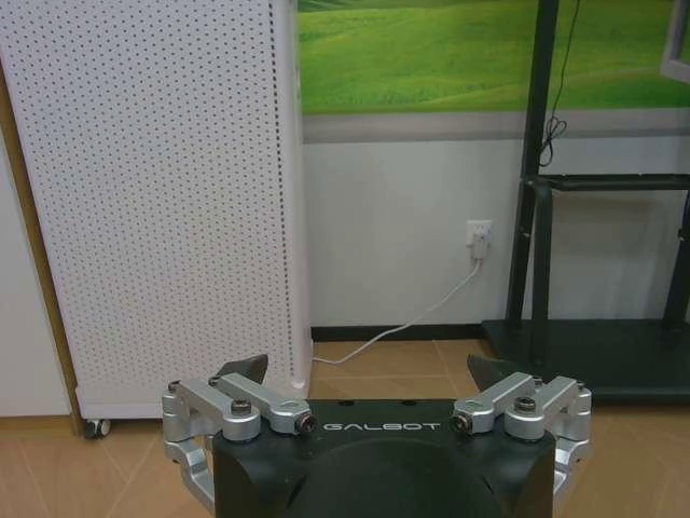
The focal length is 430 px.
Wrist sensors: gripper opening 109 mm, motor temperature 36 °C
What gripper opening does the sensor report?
109 mm
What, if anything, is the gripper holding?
The gripper isn't holding anything.
Could you work out the distance between the surface at (536,114) and the wall socket at (480,236), in metres?
0.40 meters.
What's the depth of the surface at (261,303) in this frame, in metres?
0.95 meters.
Estimate the distance that separates the surface at (336,79) and the surface at (261,303). Answer in metres.
0.74 meters.
Work out how far the wall socket at (480,236) is from the camera's viewpoint. Answer in metres.
1.38 meters.
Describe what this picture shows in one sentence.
A black and silver robot gripper points toward a white wall with a plugged-in cable, between a white perforated panel on the left and a black metal stand on the right.
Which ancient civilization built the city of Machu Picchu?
The Inca
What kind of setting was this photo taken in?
An indoor room with a tan floor
